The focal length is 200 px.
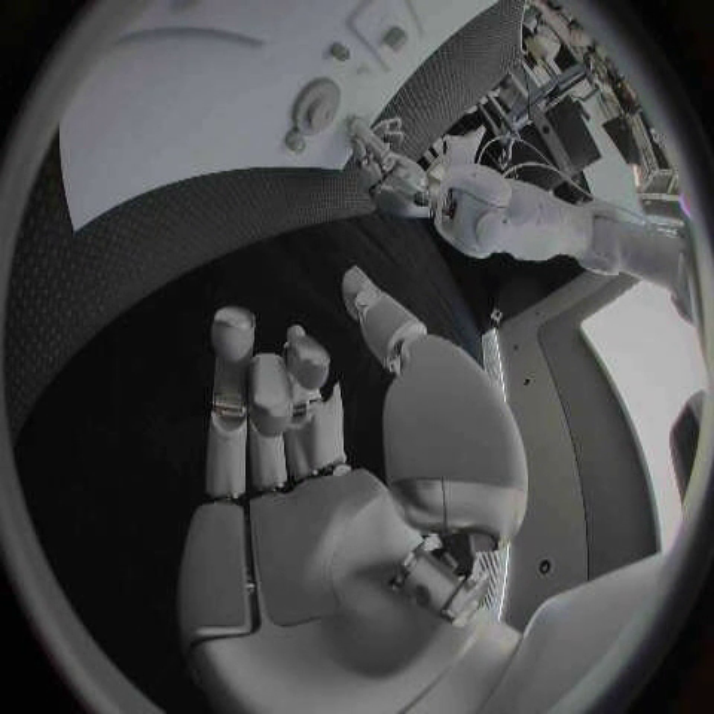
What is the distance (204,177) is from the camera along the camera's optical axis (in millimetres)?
136

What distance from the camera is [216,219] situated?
193 millimetres

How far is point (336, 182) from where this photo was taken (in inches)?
13.64

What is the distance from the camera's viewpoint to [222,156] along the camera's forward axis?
0.434 ft

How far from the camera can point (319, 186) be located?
12.45 inches

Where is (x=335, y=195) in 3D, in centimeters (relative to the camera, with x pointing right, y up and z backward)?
(-3.5, 28.5, -39.0)

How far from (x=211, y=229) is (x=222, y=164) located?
0.268 ft

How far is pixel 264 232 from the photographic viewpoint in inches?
12.02

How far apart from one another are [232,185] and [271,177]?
0.060m

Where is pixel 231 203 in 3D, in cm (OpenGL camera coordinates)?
(-14.9, 15.2, -19.4)

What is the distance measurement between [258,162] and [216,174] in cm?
5.2

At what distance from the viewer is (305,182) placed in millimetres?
278

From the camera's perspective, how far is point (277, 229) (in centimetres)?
33.2

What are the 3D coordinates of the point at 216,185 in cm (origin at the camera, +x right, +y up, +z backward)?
(-14.5, 14.7, -15.6)

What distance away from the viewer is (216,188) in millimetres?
159
